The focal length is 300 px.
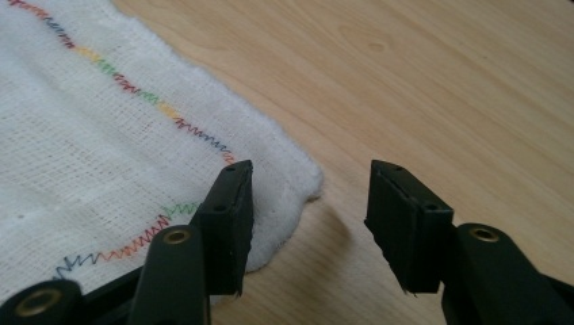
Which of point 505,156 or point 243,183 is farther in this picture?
point 505,156

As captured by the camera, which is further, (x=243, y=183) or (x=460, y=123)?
(x=460, y=123)

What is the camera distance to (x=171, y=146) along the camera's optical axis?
11.6 centimetres

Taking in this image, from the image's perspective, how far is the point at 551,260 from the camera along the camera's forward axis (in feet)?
0.44

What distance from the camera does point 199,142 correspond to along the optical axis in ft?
0.39

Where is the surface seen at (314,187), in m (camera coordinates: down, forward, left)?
(0.009, 0.110, -0.011)

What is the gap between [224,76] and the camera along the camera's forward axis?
0.14 meters

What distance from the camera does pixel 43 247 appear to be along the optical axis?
0.302 feet

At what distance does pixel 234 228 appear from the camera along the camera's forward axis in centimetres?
6.7

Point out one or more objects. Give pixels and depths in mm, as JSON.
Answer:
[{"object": "cloth", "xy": [87, 136], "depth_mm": 110}]

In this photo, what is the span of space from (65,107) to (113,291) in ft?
0.29

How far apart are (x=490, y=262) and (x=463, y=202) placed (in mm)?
92

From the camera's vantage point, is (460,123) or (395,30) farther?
(395,30)

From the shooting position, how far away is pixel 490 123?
162mm

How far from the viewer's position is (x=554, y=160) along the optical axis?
16.1 centimetres

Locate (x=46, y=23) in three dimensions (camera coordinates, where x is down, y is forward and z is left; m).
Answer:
(-0.060, 0.126, 0.104)

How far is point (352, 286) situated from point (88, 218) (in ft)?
0.32

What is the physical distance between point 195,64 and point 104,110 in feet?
0.14
